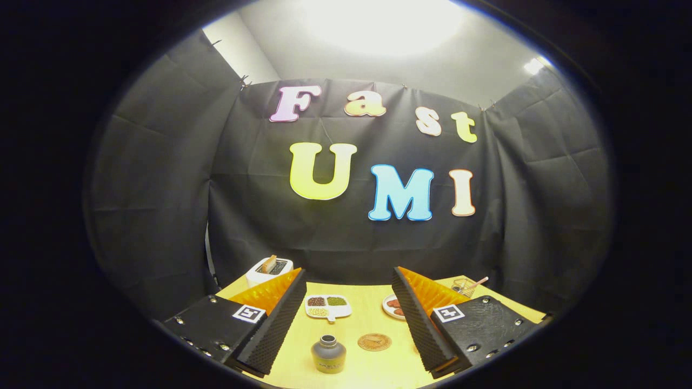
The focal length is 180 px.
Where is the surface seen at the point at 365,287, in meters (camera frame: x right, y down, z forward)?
(0.053, 0.374, 0.595)

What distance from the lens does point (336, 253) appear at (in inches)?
29.73

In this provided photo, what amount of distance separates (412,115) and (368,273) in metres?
0.992

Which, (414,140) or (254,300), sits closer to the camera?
(254,300)

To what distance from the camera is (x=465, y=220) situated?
82.6cm

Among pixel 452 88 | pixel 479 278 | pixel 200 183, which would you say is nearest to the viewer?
pixel 200 183

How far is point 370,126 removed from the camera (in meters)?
0.833

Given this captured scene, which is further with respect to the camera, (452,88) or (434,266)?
(452,88)

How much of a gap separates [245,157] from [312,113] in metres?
0.439

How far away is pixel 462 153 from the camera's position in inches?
34.25

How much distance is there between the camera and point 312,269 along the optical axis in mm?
743

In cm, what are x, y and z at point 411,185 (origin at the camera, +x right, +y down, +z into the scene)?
(28.7, -8.9, 81.1)

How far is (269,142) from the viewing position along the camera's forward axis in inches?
30.85

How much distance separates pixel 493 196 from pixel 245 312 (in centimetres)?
122.5

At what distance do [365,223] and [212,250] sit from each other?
0.862 m

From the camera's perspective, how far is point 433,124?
0.875 m

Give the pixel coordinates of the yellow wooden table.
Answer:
[373, 372]

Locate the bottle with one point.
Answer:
(327, 354)

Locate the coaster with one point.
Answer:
(374, 341)

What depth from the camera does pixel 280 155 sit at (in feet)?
2.555
